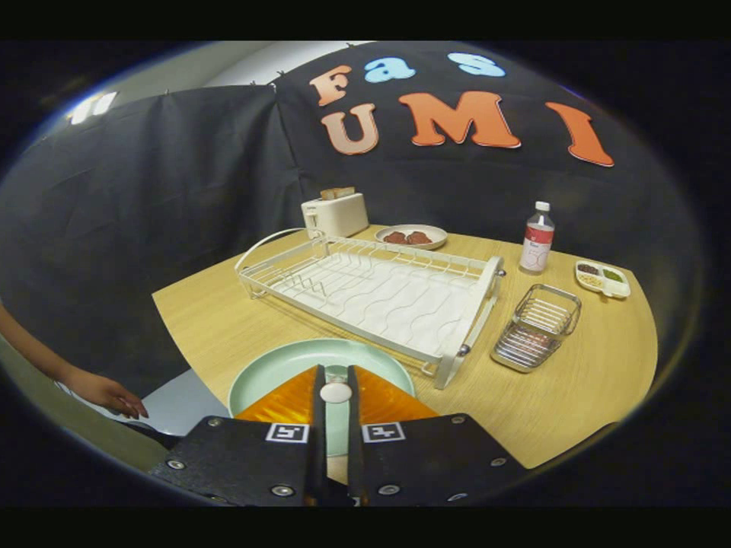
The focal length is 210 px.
What is the distance between the camera and the cream toaster seen at (335, 213)? It's 65.2 cm away.
What's the straight distance from the mint-green plate seen at (269, 373) over to the spoon seen at (336, 393)? Roughly 18.7 cm.
how far away is the spoon seen at (336, 393) from the camera in this shot The spoon seen at (336, 393) sits about 9.8 cm away.
Does point (241, 138) lie beyond 32 cm of the camera? Yes.
What's the camera-distance offset of the dish rack seen at (375, 293) beyond the mint-green plate seen at (269, 373)? Looks like 18.6 cm.
